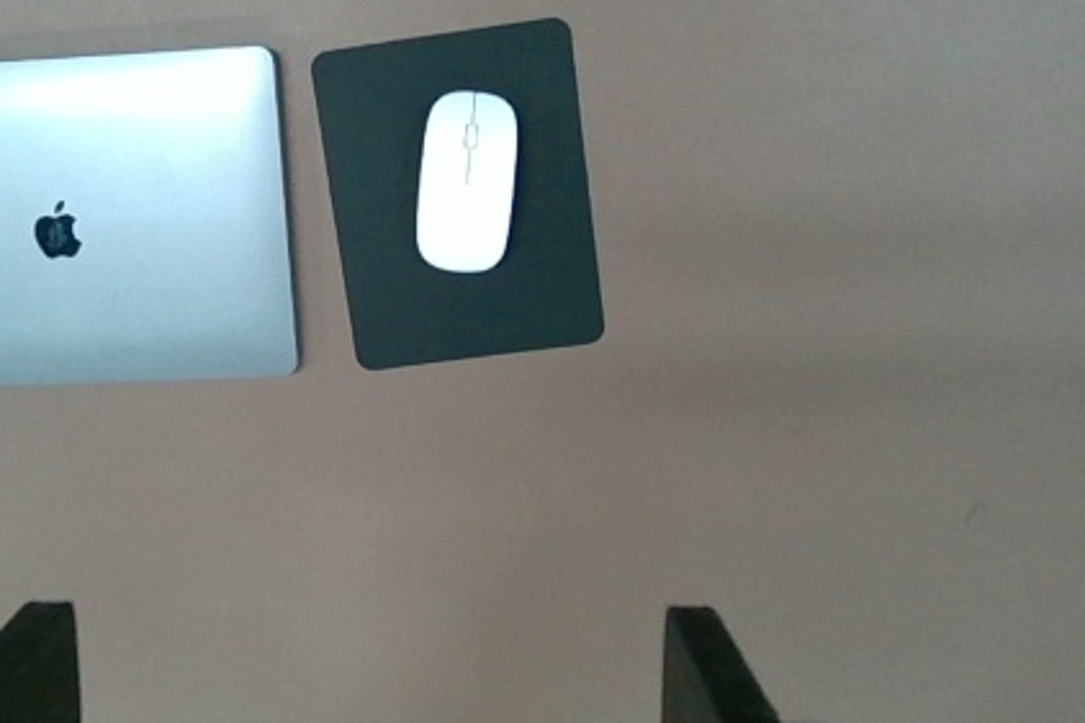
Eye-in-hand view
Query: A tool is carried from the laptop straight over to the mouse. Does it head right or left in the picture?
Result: Right
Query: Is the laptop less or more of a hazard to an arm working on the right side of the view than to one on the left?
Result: Less
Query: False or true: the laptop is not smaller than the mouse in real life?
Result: True
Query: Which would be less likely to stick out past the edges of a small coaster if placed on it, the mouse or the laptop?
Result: The mouse
